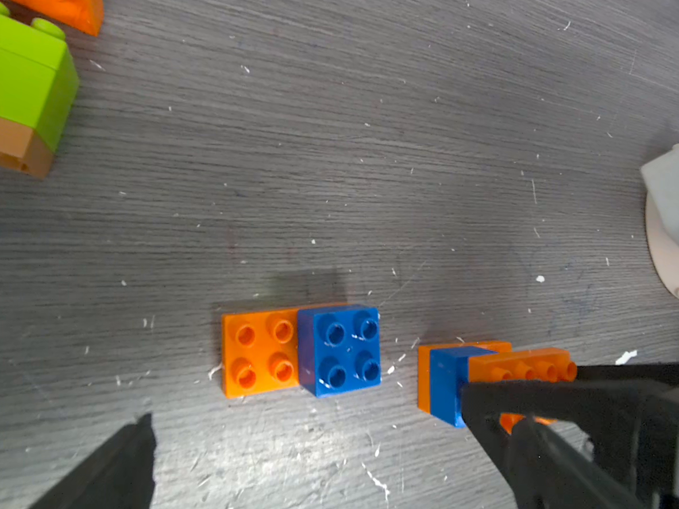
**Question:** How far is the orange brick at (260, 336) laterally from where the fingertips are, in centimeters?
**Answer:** left: 2.7

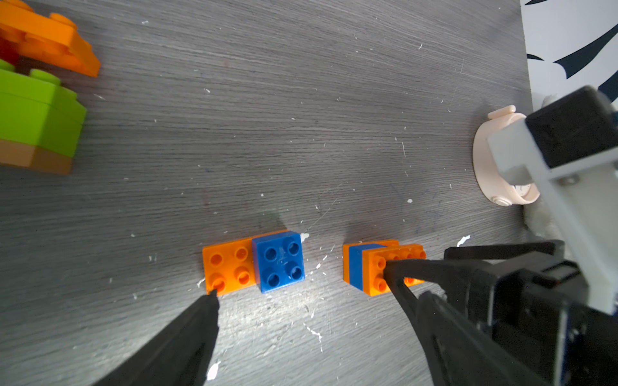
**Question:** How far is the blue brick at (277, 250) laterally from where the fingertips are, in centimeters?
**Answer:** left: 2.3

